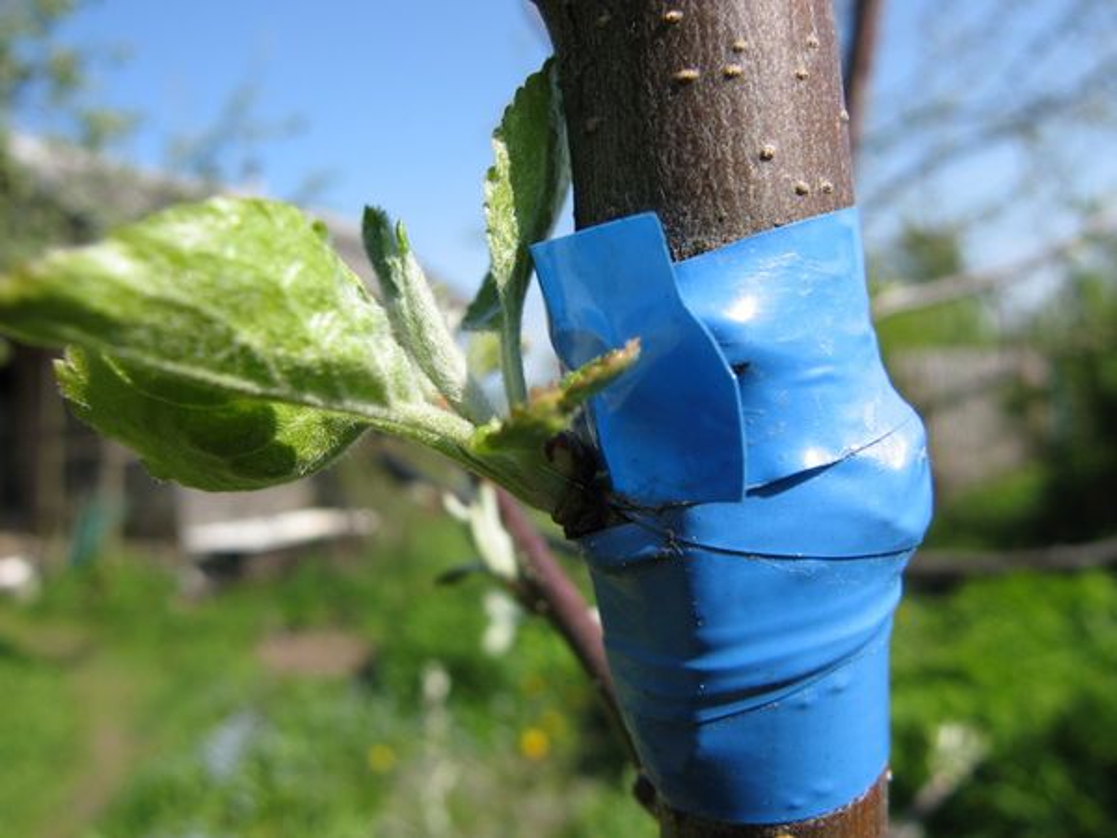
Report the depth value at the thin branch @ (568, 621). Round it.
Roughly 0.15 metres.
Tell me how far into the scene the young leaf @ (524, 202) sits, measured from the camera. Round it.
Roughly 0.10 metres.
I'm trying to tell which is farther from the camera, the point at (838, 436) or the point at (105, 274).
The point at (838, 436).
